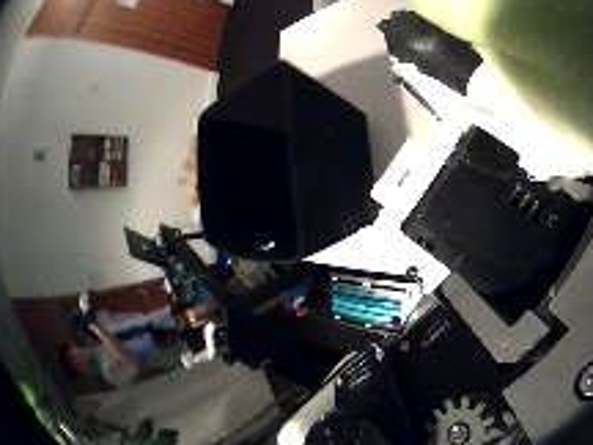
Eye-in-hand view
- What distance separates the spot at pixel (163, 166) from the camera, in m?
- 2.23 m
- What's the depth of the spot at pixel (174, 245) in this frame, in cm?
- 127 cm
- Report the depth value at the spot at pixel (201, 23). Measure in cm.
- 200 cm
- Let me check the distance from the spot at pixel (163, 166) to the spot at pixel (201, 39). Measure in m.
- 1.86 m
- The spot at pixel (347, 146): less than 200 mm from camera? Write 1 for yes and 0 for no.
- 0
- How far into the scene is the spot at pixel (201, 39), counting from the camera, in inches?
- 83 in
